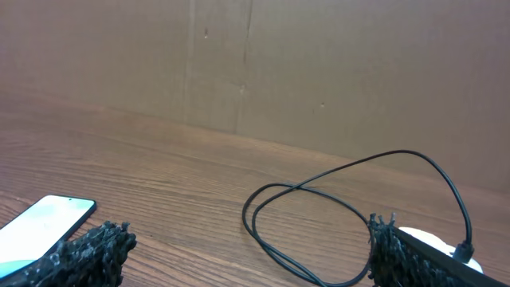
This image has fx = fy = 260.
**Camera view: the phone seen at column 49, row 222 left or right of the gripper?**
left

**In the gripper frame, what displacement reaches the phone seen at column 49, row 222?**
25.4 cm to the left, 15.2 cm down and 17.4 cm forward

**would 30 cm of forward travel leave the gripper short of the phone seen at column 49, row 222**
no

